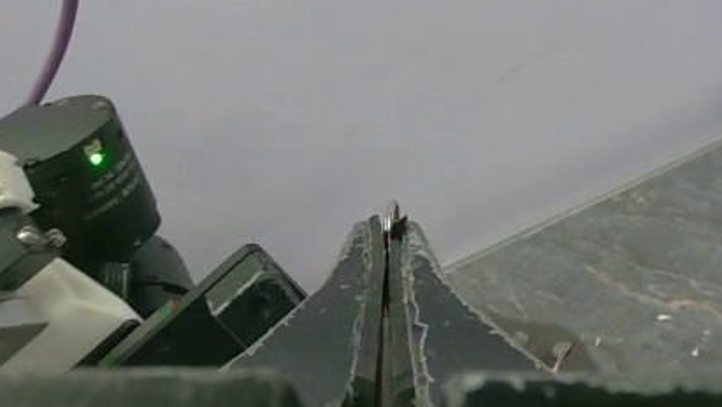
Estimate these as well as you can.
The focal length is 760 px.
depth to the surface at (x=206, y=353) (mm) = 228
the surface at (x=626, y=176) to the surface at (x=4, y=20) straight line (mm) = 638
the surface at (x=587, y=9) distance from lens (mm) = 791
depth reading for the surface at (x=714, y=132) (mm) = 898
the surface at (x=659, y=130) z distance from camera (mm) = 889
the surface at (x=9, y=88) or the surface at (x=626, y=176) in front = surface at (x=9, y=88)
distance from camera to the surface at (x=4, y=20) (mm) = 650
